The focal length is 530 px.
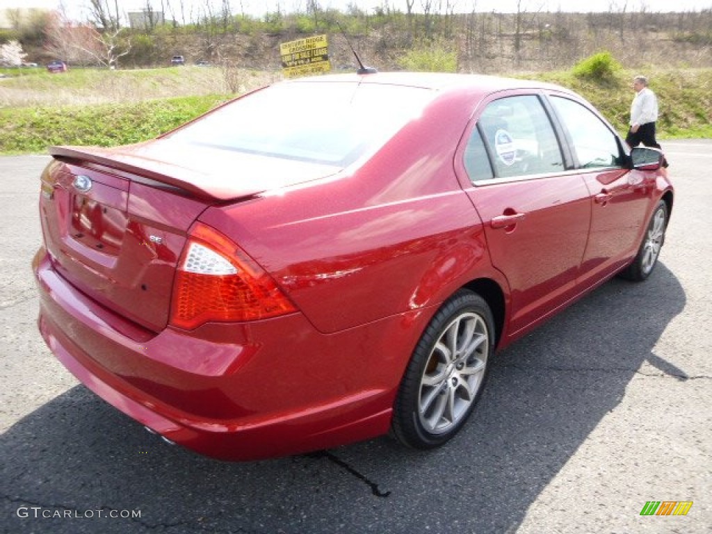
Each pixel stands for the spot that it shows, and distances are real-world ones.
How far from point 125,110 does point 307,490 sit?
16350 mm

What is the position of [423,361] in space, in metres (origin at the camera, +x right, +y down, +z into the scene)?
(0.27, 0.37, 2.12)

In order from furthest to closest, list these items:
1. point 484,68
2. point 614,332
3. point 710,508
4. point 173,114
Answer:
point 484,68
point 173,114
point 614,332
point 710,508

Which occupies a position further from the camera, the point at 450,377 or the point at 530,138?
the point at 530,138

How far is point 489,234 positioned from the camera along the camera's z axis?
231 cm

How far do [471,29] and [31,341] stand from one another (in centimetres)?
6209

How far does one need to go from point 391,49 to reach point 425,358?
193 feet

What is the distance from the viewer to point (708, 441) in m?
2.48

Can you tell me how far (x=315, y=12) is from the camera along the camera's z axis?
219 feet

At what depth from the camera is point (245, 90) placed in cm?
2177

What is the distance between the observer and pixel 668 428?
257 cm

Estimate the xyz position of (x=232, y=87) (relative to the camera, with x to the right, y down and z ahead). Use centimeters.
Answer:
(-470, -681, 2030)

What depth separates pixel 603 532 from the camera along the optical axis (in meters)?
1.95

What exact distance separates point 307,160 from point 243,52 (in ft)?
221

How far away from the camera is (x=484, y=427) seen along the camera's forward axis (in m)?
2.54

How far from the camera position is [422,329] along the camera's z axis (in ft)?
6.74

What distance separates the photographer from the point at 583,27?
56875 millimetres

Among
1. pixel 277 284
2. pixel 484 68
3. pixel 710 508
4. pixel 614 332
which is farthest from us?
pixel 484 68

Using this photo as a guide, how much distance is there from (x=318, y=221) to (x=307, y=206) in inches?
2.5

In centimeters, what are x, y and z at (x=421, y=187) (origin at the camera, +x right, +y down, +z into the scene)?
(26, -31, 209)

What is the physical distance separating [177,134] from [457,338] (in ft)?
5.65

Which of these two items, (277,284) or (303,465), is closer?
(277,284)

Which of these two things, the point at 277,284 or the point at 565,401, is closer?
the point at 277,284
